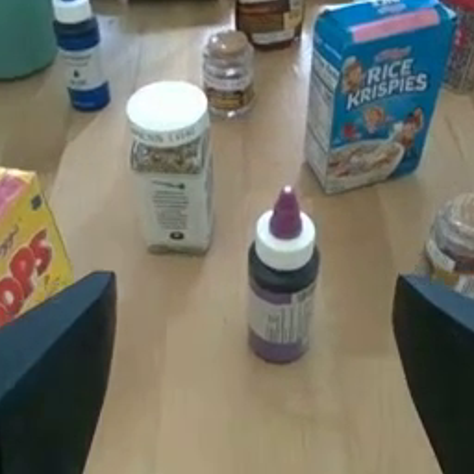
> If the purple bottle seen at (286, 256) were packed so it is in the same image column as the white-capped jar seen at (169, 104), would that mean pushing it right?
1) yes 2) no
2
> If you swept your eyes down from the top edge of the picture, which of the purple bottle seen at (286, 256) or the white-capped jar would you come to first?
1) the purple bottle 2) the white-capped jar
2
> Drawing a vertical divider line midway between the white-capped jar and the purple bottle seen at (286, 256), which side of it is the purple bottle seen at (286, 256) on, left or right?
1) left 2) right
2
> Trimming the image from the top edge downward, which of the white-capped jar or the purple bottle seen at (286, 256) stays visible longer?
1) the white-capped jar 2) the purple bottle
2
